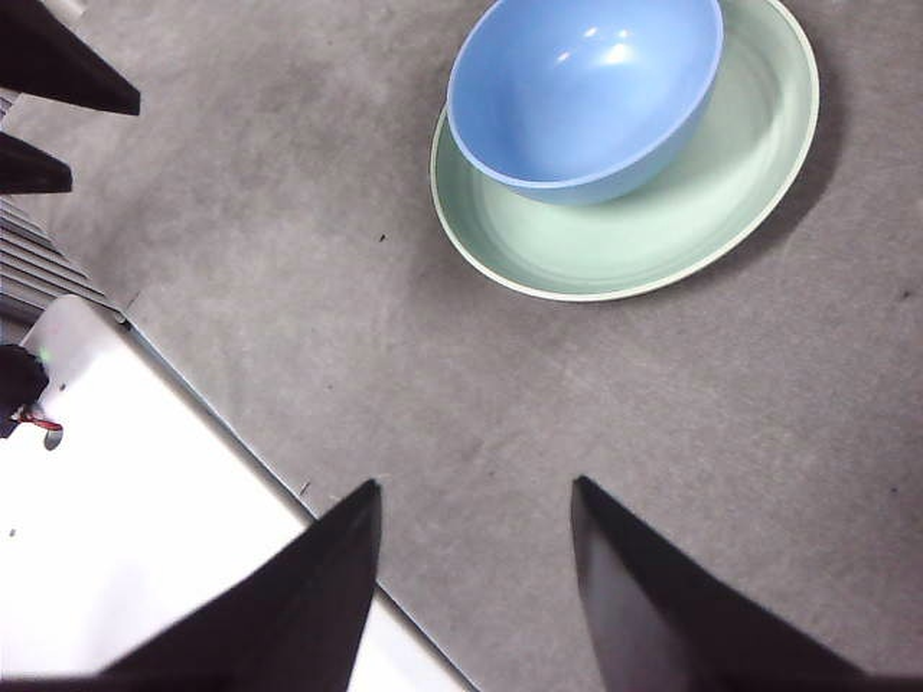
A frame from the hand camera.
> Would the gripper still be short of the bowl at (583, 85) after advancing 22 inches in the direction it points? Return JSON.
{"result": false}
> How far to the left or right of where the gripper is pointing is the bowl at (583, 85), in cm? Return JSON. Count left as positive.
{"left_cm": -6.2}
